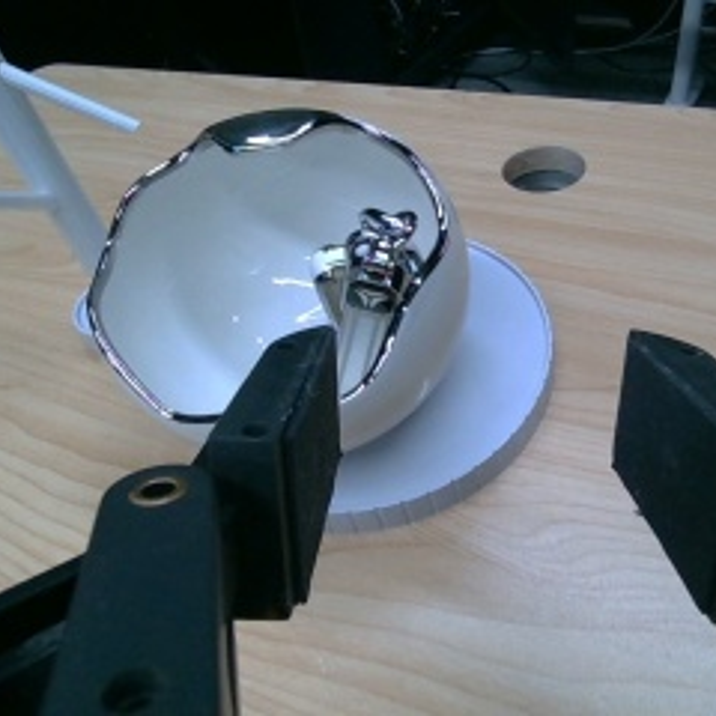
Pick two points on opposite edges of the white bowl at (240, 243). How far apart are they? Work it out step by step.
Physical size ~ 13.5 cm
Opposite edges: (103, 261), (465, 290)
Size in pixels = sqrt((465 - 103)**2 + (290 - 261)**2) = 363 px
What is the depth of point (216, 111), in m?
0.51
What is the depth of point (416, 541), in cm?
24.3
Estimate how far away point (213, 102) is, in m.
0.52
